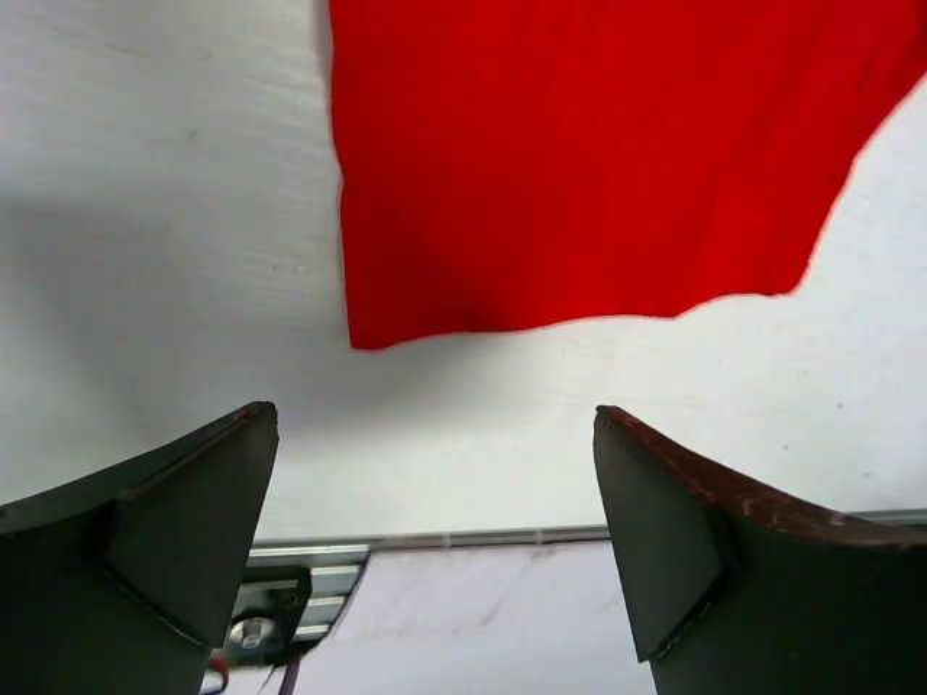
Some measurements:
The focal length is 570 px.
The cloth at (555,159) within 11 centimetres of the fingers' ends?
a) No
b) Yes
b)
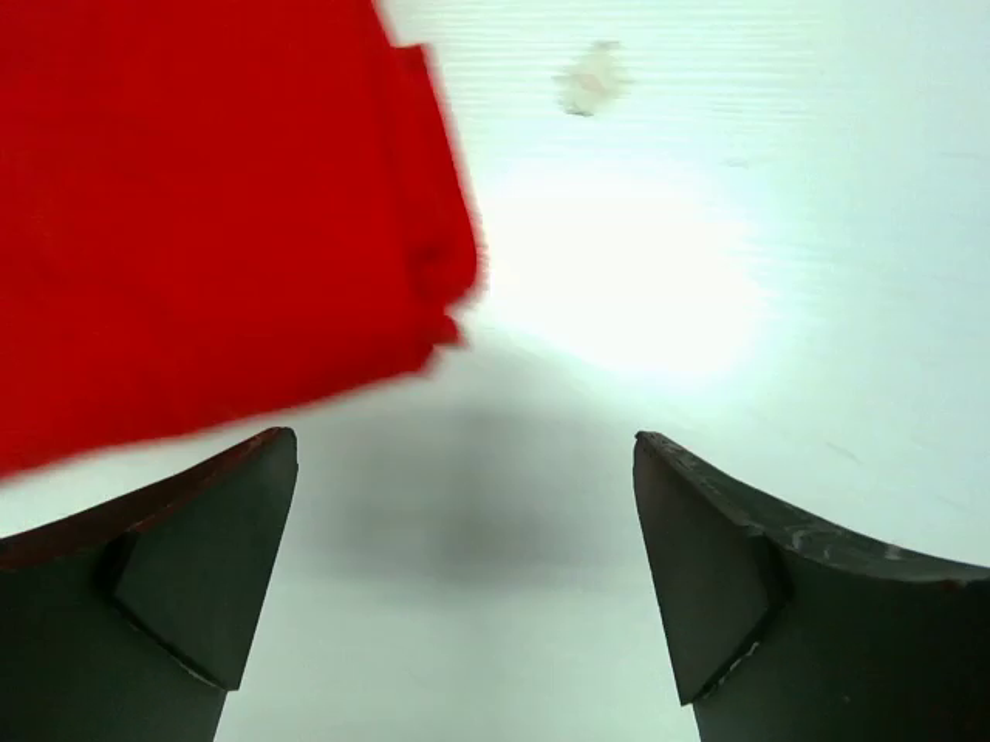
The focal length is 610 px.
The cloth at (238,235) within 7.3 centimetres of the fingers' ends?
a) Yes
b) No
b)
